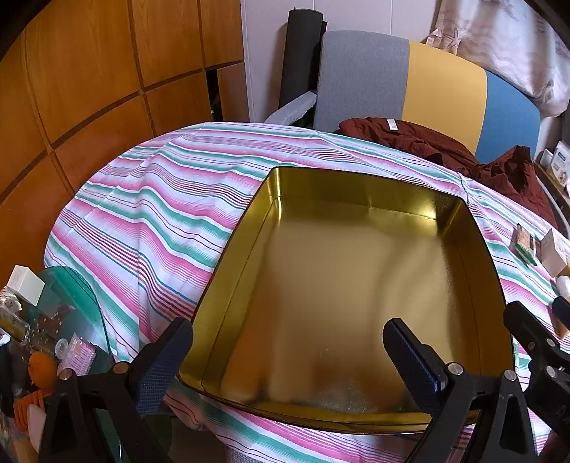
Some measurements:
Estimate depth: the spot at <268, 284>.
Answer: 22.8 cm
Between the spot at <268, 284> and the spot at <465, 219>, what's the distance?
Answer: 26.7 cm
Compute the depth difference, the spot at <338, 201> minus the spot at <326, 442>.
Answer: 19.5 cm
